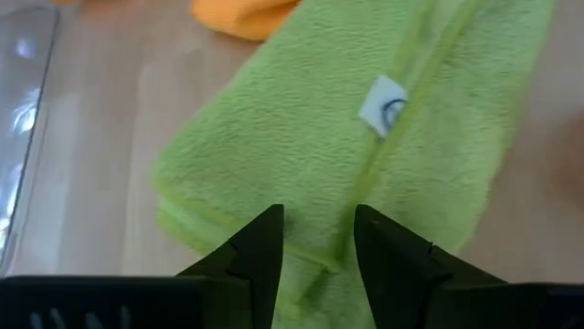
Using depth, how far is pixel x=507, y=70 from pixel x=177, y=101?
0.167 m
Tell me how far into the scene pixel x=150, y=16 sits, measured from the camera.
0.212 m
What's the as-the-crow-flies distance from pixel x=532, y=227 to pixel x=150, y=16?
0.248 m
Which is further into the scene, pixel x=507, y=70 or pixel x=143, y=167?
pixel x=143, y=167
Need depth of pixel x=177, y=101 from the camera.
0.182 m
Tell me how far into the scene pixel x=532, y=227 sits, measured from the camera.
0.110 m
